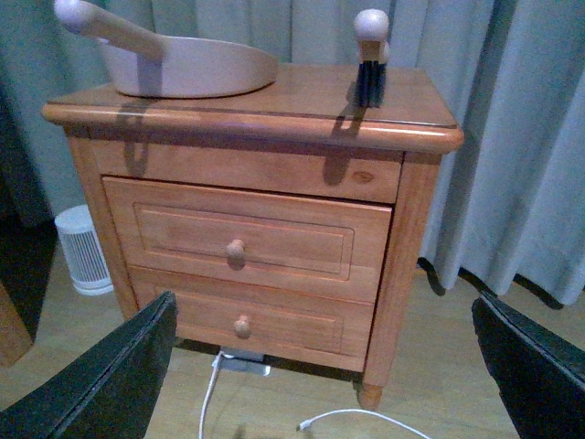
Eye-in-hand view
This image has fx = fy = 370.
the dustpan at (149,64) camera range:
40.9 cm
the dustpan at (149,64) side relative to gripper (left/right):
left
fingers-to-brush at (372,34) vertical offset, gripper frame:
5.4 cm up
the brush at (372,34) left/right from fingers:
6.4 cm right
